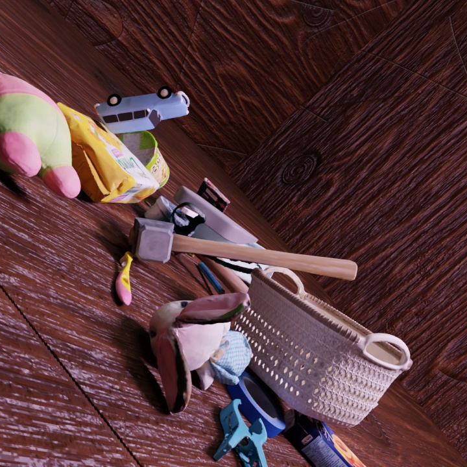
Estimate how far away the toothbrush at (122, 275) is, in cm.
70.6
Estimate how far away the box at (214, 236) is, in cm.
121.4
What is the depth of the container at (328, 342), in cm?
83.2
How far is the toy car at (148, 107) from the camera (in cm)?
96.8
